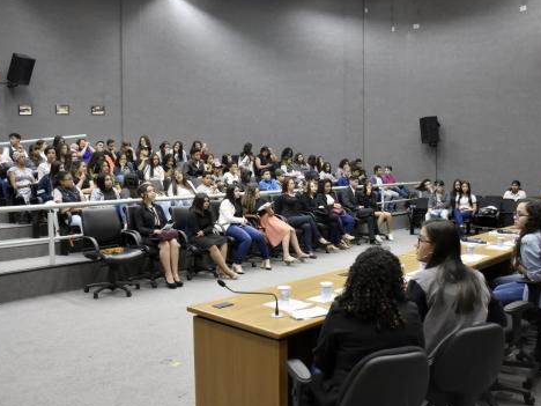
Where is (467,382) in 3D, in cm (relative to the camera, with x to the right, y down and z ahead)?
(86, 79, 247)

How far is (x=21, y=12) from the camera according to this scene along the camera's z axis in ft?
38.4

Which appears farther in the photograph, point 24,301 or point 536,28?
point 536,28

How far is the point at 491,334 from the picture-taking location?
96.3 inches

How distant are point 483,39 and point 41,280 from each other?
33.9 feet

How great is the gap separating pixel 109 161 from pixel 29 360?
571 centimetres

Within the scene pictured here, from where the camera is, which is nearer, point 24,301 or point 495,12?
point 24,301

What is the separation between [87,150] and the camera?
10.6 m

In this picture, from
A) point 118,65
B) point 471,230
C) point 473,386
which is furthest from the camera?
point 118,65

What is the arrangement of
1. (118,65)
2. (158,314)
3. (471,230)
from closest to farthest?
(158,314), (471,230), (118,65)

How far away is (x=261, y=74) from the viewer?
14.4m

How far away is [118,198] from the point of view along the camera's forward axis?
7.58 m

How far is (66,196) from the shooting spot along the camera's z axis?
23.8ft

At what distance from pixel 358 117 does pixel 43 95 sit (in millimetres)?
7305

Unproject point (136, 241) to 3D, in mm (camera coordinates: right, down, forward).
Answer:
(-1522, 435, 6575)

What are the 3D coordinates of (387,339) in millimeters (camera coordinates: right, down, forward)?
(449, 522, 2170)

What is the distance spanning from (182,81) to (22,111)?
3.66 m

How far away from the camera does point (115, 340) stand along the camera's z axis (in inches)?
185

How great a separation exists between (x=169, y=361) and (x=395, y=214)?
842 cm

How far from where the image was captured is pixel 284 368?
8.71 ft

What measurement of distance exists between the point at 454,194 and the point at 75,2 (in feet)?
29.3

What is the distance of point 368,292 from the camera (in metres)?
2.17

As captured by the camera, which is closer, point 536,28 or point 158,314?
point 158,314
